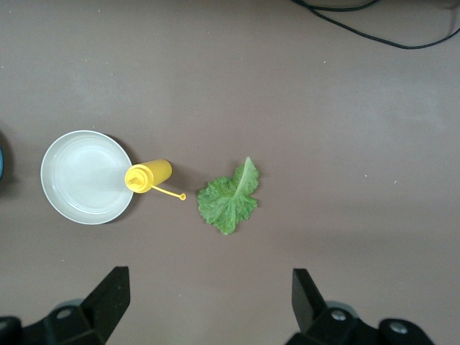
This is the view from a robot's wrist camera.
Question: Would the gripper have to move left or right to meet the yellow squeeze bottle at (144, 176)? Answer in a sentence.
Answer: That's left.

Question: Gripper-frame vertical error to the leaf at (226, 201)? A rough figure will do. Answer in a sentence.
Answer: Shift 5 cm down.

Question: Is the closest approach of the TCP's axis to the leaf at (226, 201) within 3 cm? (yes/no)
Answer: no

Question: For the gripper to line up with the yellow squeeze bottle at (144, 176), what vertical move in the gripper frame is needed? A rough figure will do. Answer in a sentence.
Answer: Go 2 cm up.

